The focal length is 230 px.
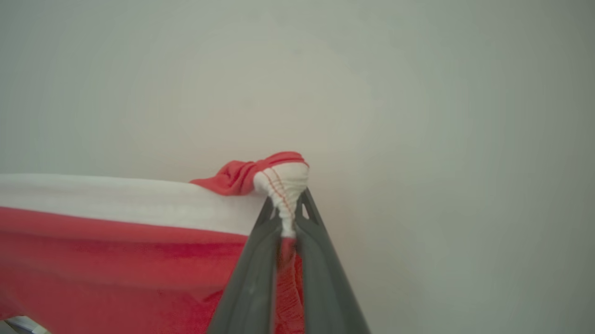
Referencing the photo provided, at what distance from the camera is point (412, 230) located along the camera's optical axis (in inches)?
9.94

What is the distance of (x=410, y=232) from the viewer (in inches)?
9.97

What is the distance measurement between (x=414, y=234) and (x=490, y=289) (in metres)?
0.11

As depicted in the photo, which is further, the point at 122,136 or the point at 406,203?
the point at 122,136

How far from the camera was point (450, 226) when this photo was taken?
24.2cm

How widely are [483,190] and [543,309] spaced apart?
16.6cm

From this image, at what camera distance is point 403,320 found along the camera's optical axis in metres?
0.28

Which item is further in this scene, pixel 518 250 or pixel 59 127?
pixel 59 127

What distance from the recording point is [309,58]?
0.24 metres

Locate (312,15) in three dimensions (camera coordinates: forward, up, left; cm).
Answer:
(23.2, 17.6, -1.5)

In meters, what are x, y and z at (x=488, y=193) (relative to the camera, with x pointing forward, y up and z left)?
(0.226, -0.010, -0.194)

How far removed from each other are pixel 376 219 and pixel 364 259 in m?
0.05

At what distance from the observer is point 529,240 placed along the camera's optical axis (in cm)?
22.4

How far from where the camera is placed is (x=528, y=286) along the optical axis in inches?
9.40

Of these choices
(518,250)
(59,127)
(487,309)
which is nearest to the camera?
(518,250)

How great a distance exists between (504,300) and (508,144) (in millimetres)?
179

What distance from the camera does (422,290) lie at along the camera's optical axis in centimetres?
26.7

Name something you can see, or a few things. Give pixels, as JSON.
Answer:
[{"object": "garment", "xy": [115, 241]}]
